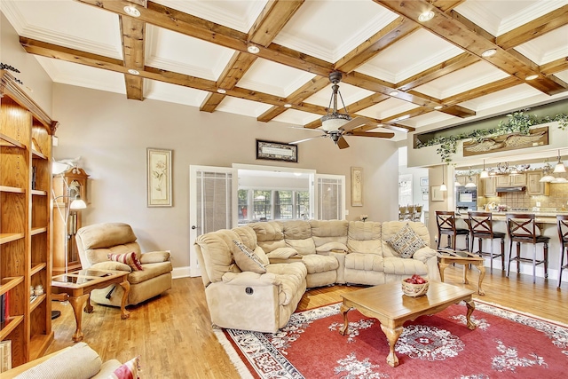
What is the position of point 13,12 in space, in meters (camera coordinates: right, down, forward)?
(-2.62, -1.71, 2.64)

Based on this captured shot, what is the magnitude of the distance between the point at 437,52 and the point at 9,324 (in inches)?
194

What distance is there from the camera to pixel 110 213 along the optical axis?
438 cm

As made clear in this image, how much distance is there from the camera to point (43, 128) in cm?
254

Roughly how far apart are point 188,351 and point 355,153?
19.5 feet

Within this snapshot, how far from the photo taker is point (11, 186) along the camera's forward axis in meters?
2.03

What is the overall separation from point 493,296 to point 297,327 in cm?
295

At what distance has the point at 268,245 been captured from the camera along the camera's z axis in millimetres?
4375

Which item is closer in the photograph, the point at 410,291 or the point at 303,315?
the point at 410,291

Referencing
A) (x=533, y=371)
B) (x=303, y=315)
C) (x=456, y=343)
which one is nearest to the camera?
(x=533, y=371)

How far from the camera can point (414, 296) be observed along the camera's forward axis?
266 cm

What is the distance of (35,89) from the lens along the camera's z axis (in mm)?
3426

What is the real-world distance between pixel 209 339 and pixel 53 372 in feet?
6.00

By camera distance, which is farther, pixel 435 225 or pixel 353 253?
pixel 435 225

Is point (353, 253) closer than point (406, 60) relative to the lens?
No

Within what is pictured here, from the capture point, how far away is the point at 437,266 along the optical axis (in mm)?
4043

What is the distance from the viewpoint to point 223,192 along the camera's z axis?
529cm

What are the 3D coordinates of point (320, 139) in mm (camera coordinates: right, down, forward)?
(889, -1200, 6570)

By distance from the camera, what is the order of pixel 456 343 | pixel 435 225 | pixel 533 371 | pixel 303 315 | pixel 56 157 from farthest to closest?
pixel 435 225
pixel 56 157
pixel 303 315
pixel 456 343
pixel 533 371

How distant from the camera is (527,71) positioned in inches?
141

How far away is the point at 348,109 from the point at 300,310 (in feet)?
11.9

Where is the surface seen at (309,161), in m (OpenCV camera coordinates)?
(0.60, -0.65, 6.43)

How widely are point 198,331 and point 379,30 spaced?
369cm
